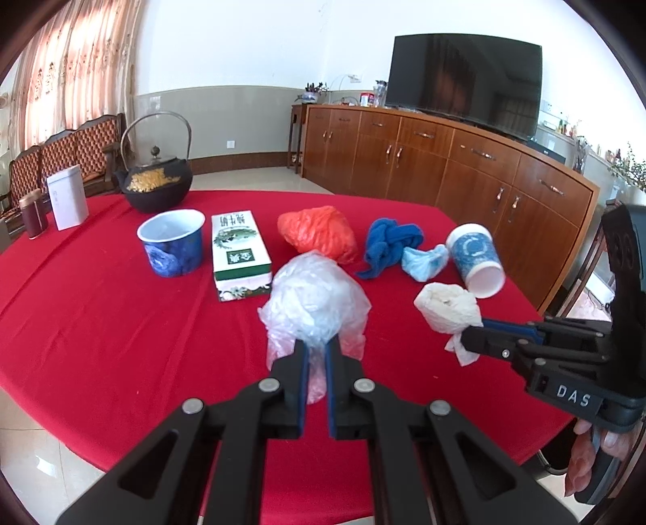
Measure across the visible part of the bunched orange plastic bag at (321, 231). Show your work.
True span ≈ 9.3 cm
Opposite edges: (278, 219), (356, 241)
Span in pixels = sqrt((356 - 278)^2 + (241 - 219)^2) = 81 px
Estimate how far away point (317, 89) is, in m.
2.05
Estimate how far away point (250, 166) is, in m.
2.52
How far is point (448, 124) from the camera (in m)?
0.96
